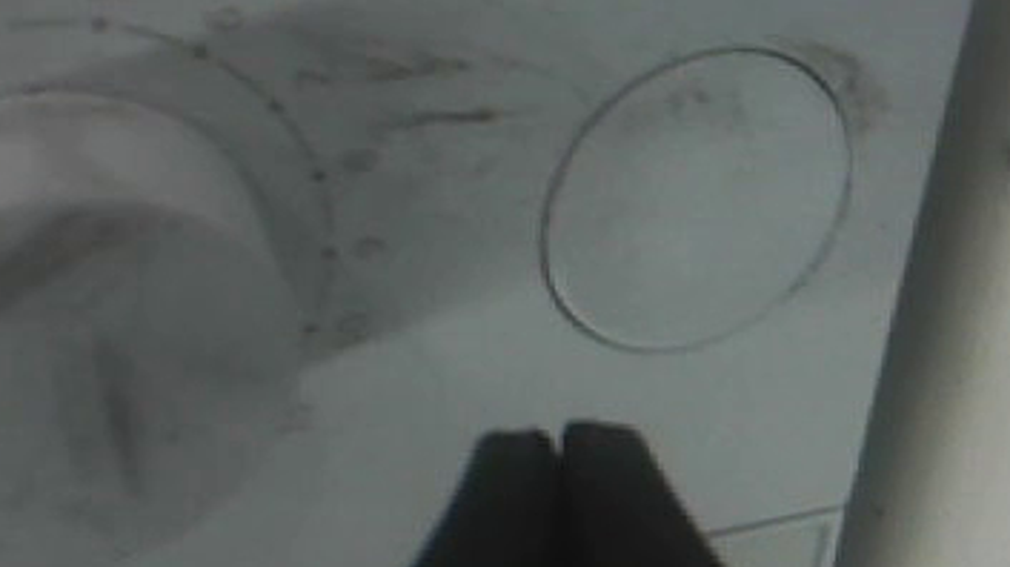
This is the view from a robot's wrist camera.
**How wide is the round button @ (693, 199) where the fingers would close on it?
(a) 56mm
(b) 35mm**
(b) 35mm

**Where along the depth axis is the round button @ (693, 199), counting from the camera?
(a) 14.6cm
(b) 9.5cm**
(a) 14.6cm

